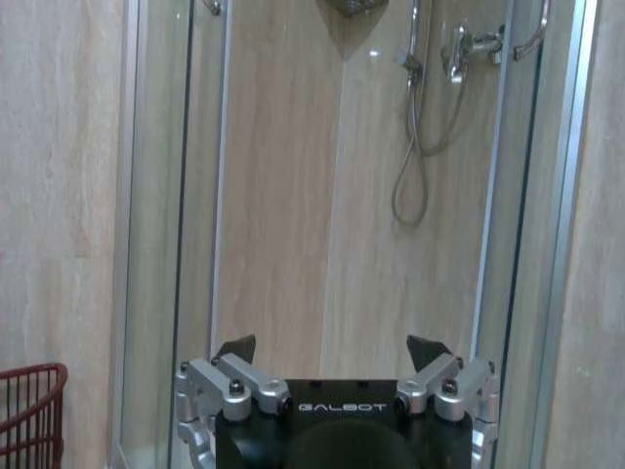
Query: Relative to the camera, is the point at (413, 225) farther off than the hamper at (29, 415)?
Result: yes
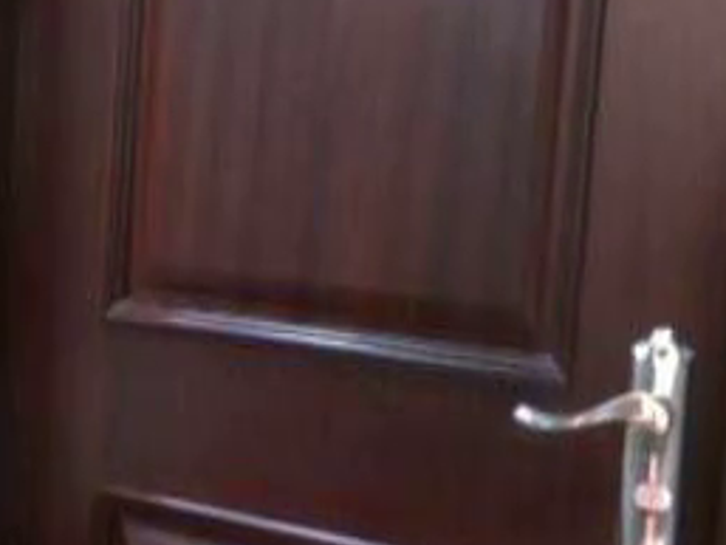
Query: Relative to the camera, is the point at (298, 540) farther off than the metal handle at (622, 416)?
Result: yes
